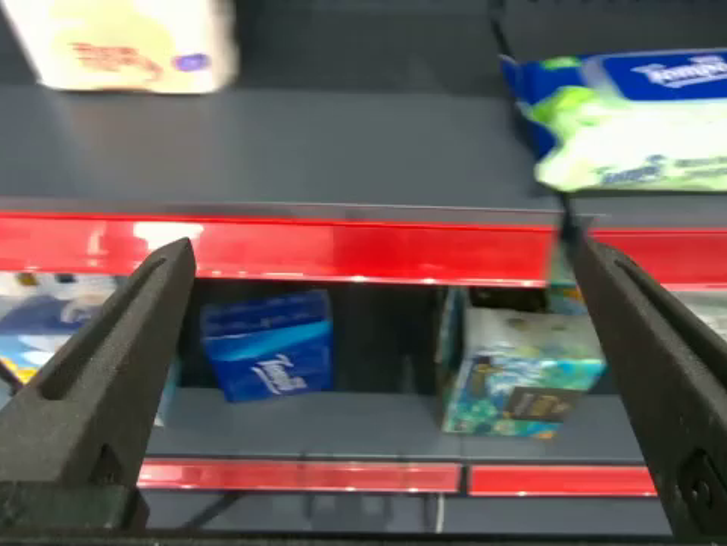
how far is pixel (327, 399) from pixel (603, 152) in real life
A rough figure will do. My estimate is 0.49 m.
how far is it pixel (580, 473) to pixel (173, 422)
A rough figure will do. It comes to 0.53 m.
Please estimate how far pixel (53, 97) lies from pixel (400, 28). A rough figure will do. Roughly 0.31 m.
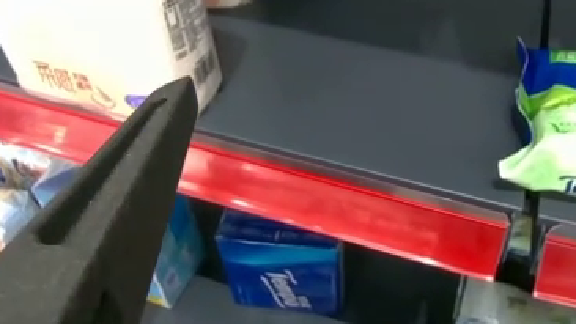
how far is pixel (255, 233) from pixel (521, 13) in real life
A rough figure will do. My estimate is 0.38 m.
how far is it pixel (383, 176) to pixel (85, 293)
A rough figure will do. It comes to 0.25 m.
Please estimate how far pixel (19, 183) lies from pixel (298, 247). A rough figure will do. Roughly 0.53 m.
